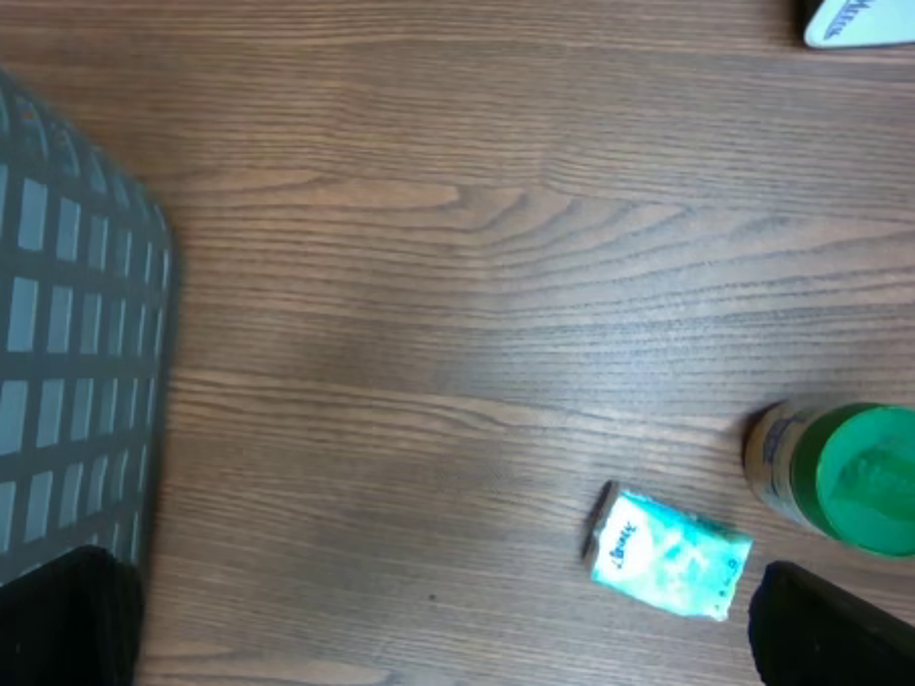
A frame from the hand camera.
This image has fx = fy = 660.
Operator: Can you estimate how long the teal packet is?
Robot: It comes to about 77 millimeters.
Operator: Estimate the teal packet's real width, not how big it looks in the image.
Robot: Something like 49 millimeters.
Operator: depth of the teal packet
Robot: Looks like 343 millimeters.
